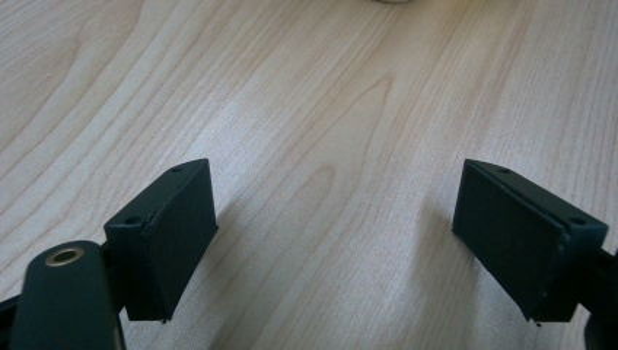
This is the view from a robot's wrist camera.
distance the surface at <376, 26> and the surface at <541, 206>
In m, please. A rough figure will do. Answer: 0.11 m
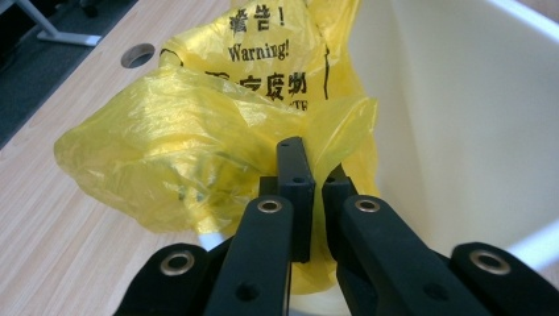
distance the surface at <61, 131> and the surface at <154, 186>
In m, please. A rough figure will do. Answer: 0.32 m
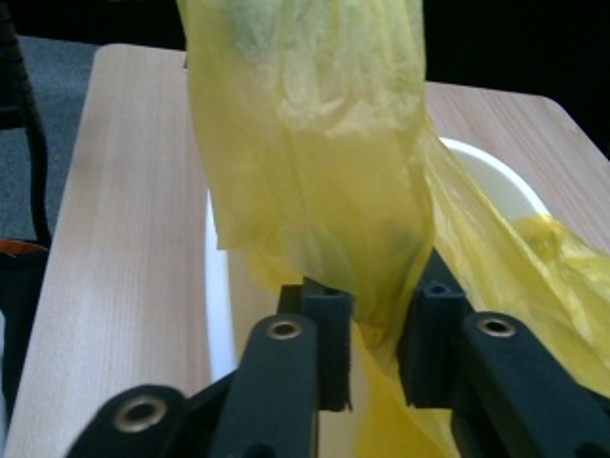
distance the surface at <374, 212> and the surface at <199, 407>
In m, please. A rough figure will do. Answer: 0.05 m
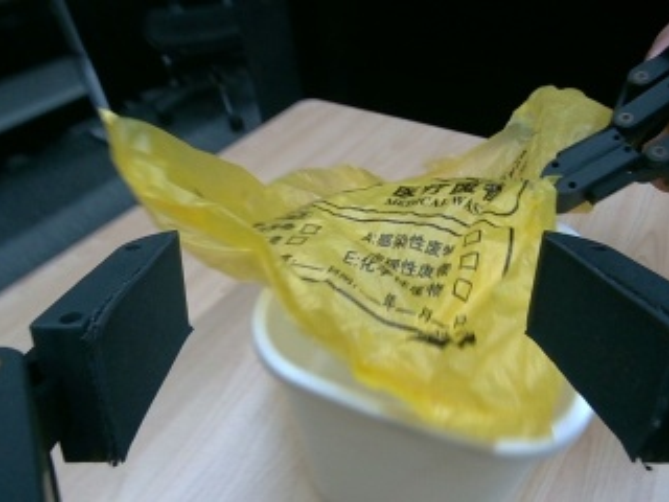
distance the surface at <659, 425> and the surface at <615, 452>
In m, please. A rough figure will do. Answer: 0.27 m
